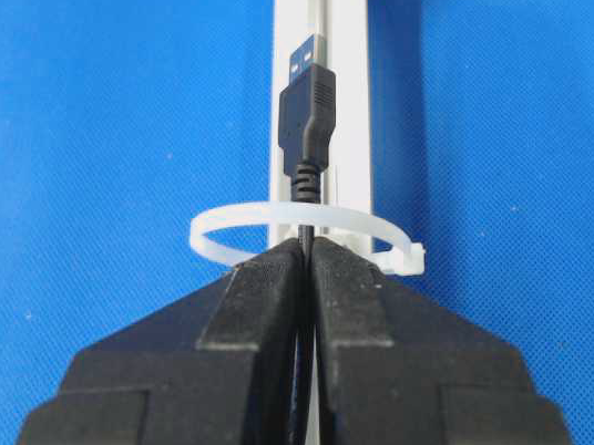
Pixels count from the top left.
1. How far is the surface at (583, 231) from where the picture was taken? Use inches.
8.7 in.
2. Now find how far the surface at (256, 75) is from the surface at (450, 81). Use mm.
67 mm.
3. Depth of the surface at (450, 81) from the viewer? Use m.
0.247 m.
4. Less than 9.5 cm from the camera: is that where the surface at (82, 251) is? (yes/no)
No.
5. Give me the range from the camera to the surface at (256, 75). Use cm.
25.1 cm.
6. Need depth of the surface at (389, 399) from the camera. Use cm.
7.3 cm.
